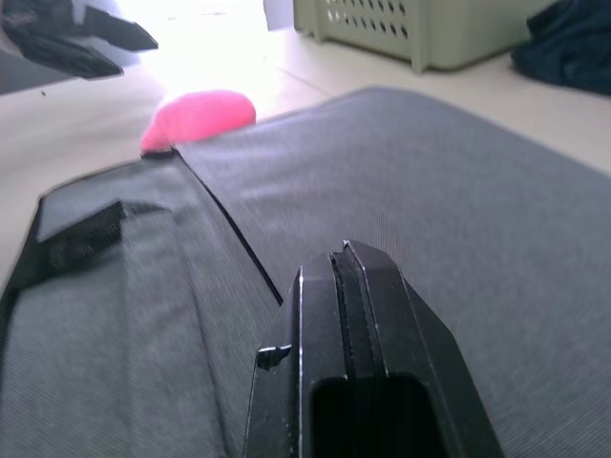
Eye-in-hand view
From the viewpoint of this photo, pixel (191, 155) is 9.2 in away.
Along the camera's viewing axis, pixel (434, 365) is 2.2 in out.
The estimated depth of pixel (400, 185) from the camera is 6.8 in.
